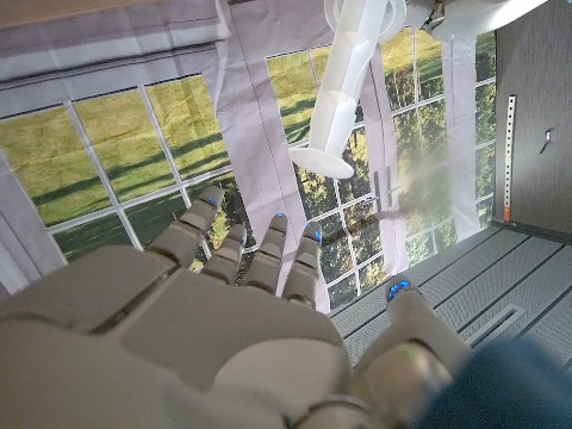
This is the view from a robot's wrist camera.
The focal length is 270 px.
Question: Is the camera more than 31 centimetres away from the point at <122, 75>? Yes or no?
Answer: Yes

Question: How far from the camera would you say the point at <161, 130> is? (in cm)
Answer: 58.6 centimetres

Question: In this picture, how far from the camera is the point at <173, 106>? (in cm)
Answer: 58.6 centimetres

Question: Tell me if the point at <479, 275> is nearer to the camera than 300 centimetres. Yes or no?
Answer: Yes

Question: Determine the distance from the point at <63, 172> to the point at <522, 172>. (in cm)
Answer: 252.2 centimetres

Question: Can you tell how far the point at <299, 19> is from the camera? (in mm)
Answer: 653 millimetres

